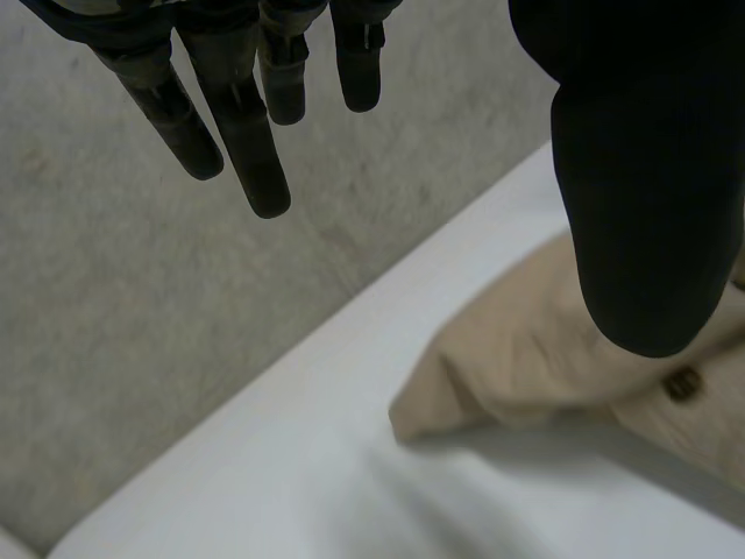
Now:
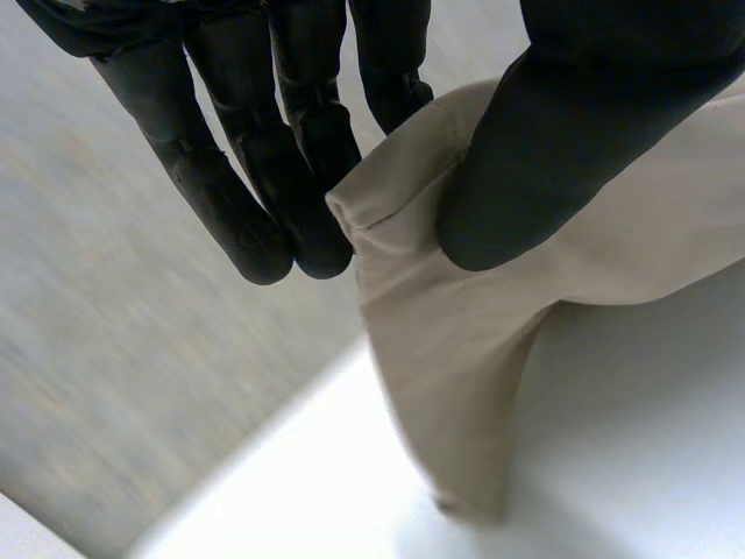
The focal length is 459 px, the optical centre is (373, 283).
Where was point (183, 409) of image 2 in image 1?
[122, 406]
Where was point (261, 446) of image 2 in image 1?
[193, 441]
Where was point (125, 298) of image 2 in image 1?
[75, 303]
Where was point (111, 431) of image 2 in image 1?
[51, 424]
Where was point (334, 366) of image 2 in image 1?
[264, 372]
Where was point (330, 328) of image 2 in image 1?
[262, 339]
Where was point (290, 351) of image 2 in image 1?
[225, 357]
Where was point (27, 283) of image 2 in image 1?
out of view
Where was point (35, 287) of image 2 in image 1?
out of view
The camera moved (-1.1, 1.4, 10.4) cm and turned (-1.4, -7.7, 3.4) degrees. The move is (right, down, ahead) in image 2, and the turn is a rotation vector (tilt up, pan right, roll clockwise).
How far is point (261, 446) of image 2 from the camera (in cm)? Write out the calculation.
In image 1: (193, 441)
Lens distortion: small
Without the rotation = (193, 441) rotated by (1.4, 7.7, -3.4) degrees = (271, 431)
Shift in y = 431 - 446 = -15 px
Pixels from centre = 431 - 283 = 148 px
Depth = (focal length * move down - pixels from centre * move ahead) / shift = (459 * 1.4 - 148 * 10.4) / (-15) = (642.6 - 1539.2) / (-15) = -896.6 / (-15) = 59.8 cm
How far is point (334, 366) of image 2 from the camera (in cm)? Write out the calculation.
In image 1: (264, 372)
Lens distortion: small
Without the rotation = (264, 372) rotated by (1.4, 7.7, -3.4) degrees = (333, 363)
Shift in y = 363 - 366 = -3 px, too small to triangulate
Depth by eye ≈ 63.1 cm
